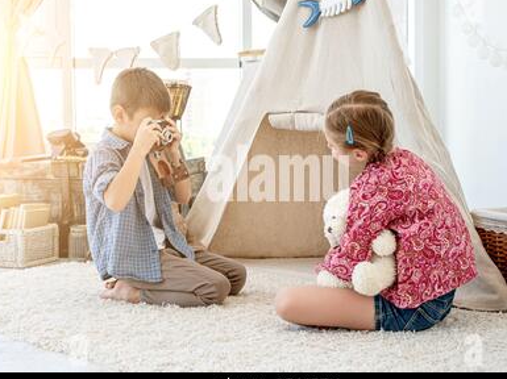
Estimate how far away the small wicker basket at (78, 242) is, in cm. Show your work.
Endpoints: (78, 224), (78, 260)
Physical size ≈ 15.5 cm
Size in pixels = 260 - 224 = 36 px
Focal length ≈ 770 px
Depth = focal length × physical size / size in pixels = 770 × 15.5 / 36 = 331.5 cm
